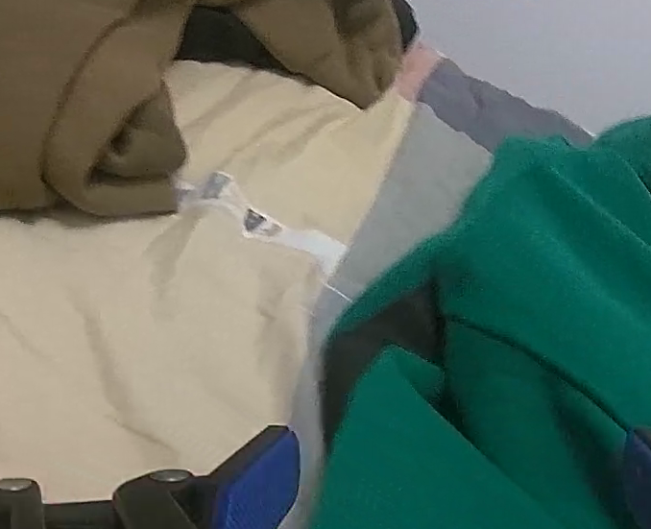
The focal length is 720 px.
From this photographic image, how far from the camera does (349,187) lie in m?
0.47

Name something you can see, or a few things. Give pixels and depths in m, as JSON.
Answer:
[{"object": "patchwork bed", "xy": [13, 324], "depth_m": 0.278}, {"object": "green hoodie", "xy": [561, 363], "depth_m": 0.276}]

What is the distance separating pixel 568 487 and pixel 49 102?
0.28m

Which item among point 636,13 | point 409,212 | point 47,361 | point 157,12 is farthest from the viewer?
point 636,13

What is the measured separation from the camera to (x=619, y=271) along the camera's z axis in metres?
0.30

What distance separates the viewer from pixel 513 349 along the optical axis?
0.29 meters

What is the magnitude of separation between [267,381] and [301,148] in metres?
0.22

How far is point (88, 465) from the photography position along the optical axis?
0.24 metres

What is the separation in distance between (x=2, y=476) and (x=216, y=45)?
0.38 meters

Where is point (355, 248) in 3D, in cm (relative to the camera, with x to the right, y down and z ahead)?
(1.7, -0.9, 41.1)

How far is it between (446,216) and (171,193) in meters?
0.19

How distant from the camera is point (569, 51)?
146.6 centimetres

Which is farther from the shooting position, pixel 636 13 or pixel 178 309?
pixel 636 13

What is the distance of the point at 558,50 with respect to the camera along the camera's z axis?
1.47 metres

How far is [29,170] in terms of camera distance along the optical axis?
1.022 feet

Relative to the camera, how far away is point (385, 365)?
0.28m

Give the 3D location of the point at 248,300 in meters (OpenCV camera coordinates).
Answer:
(-0.037, 0.017, 0.338)

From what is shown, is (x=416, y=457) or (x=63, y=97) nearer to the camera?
(x=416, y=457)
